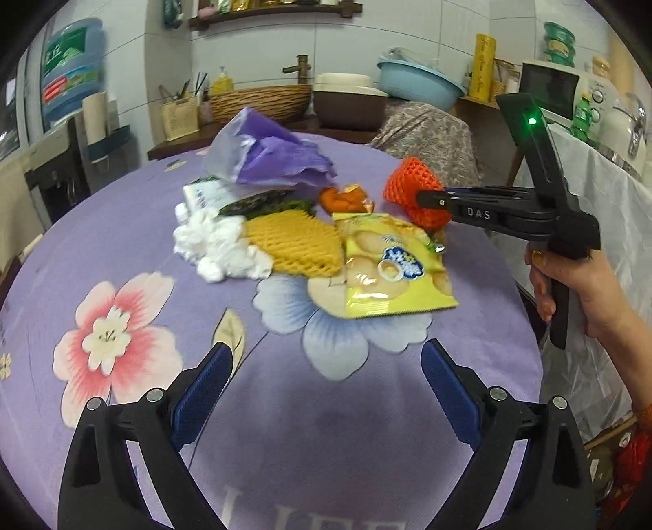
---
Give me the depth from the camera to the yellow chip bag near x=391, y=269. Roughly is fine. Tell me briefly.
20 centimetres.
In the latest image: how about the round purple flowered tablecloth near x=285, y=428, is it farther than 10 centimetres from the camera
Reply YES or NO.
YES
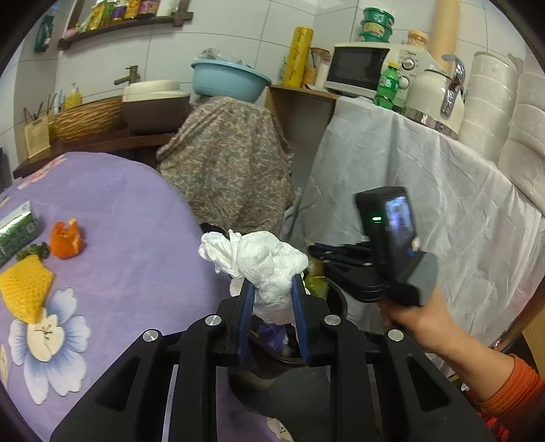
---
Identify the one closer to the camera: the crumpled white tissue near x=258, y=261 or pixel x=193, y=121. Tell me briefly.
The crumpled white tissue near x=258, y=261 is in front.
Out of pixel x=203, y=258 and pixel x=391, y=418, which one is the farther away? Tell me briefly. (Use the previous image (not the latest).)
Pixel x=203, y=258 is further away.
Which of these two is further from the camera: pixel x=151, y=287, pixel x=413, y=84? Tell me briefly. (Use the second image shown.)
The more distant is pixel x=413, y=84.
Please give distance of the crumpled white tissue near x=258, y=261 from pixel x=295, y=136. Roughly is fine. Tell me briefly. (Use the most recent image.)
Looks like 121 centimetres.
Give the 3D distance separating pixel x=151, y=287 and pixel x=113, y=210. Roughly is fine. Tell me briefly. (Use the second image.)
Close to 15 centimetres.
